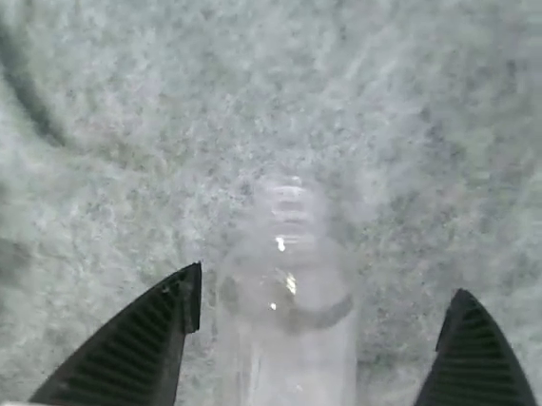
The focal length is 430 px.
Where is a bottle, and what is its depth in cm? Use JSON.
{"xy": [287, 301], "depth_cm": 14.2}
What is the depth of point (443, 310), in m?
0.159
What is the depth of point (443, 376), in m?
0.087
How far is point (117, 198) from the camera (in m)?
0.134
